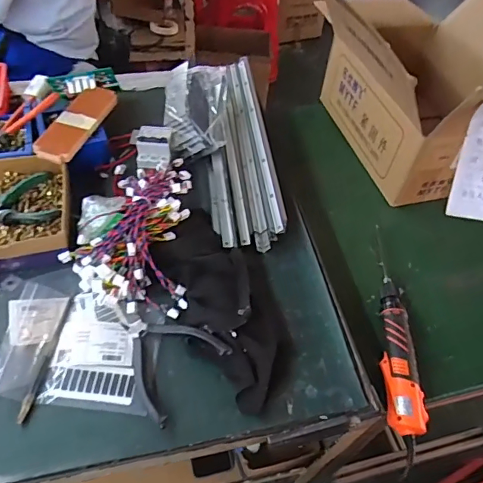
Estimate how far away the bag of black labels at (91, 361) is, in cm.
58.9
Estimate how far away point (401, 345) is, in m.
0.680
